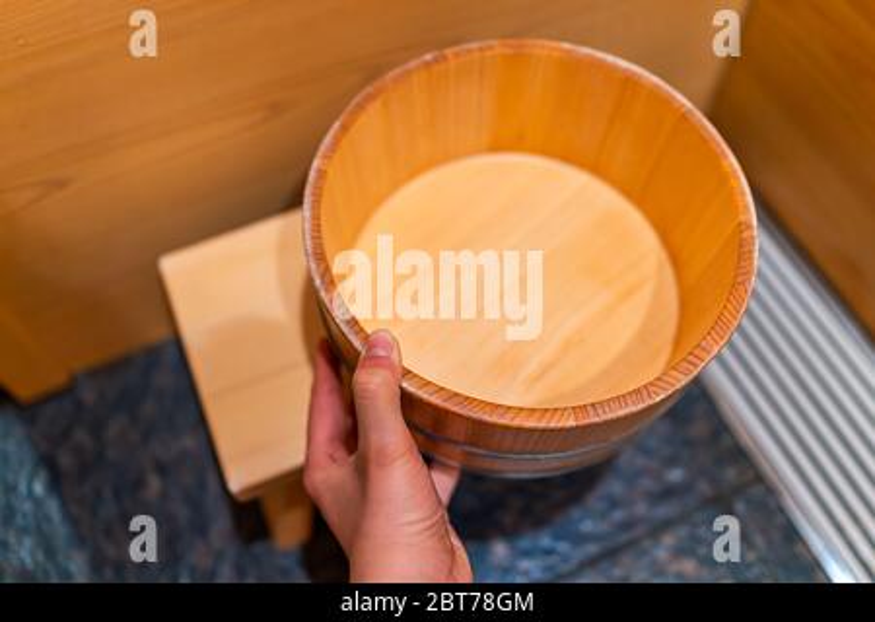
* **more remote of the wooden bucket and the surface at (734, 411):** the surface at (734, 411)
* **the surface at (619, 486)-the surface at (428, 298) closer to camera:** the surface at (428, 298)
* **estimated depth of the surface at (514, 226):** 65 centimeters
